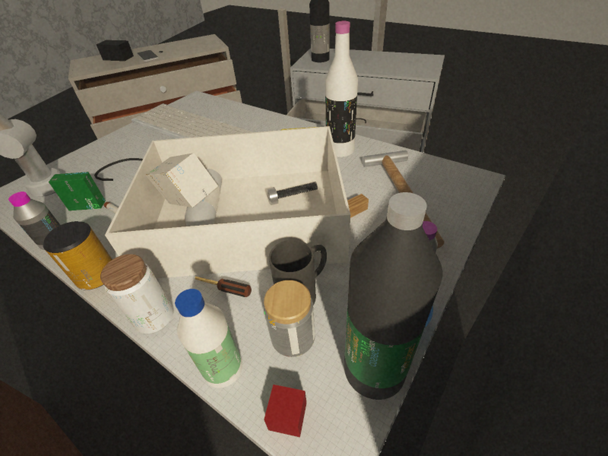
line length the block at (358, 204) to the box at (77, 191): 24.3 in
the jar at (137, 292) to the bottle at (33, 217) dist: 13.7 in
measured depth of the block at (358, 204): 28.2 in
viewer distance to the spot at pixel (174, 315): 22.8 in
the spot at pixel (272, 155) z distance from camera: 32.0 in
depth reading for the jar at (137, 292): 19.2 in
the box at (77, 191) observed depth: 30.0 in
